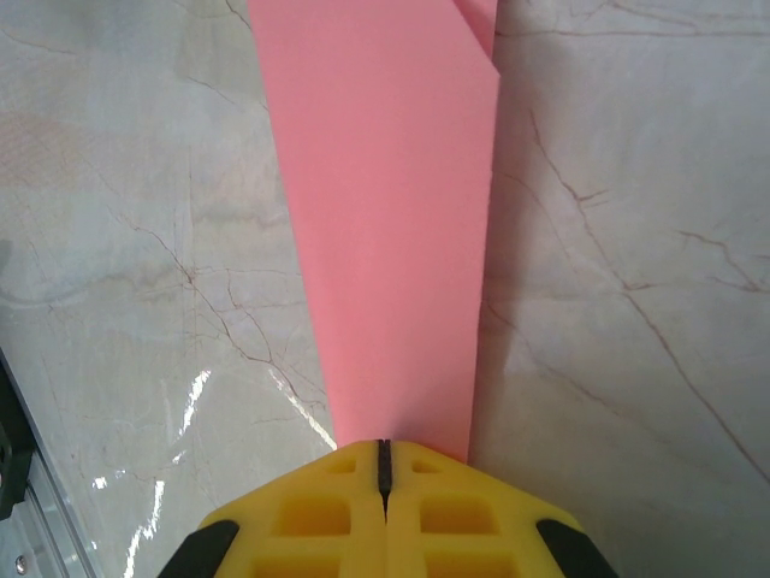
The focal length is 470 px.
Prompt: What would it take, sideways and vertically, for the arm to point at the pink paper sheet at <380, 87> in centimetres? Format: JSON Count right and down as positive.
Response: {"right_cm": -0.1, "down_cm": -6.8}

Prompt: How far ahead of the fingertips, along the approach axis, is the pink paper sheet at <380, 87> in centimetres? Format: JSON
Response: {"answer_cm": 2.5}

